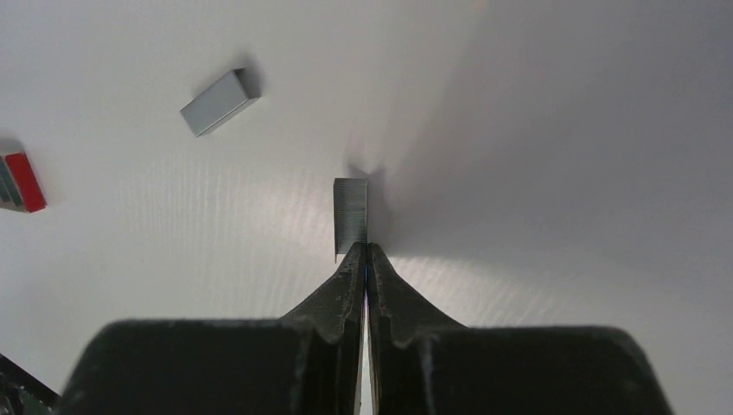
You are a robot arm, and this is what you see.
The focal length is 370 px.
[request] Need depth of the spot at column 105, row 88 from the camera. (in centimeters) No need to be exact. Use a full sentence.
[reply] The image puts the spot at column 105, row 88 at a depth of 17cm.
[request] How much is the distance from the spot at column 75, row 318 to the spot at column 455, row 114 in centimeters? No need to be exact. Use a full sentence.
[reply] The spot at column 75, row 318 and the spot at column 455, row 114 sit about 33cm from each other.
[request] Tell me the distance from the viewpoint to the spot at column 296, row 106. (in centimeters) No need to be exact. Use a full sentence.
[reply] The distance between the camera and the spot at column 296, row 106 comes out to 14cm.
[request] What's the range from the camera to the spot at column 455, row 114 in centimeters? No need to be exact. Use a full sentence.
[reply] The camera depth at the spot at column 455, row 114 is 12cm.
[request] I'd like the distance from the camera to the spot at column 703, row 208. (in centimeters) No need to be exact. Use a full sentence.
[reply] In this image, the depth of the spot at column 703, row 208 is roughly 10cm.
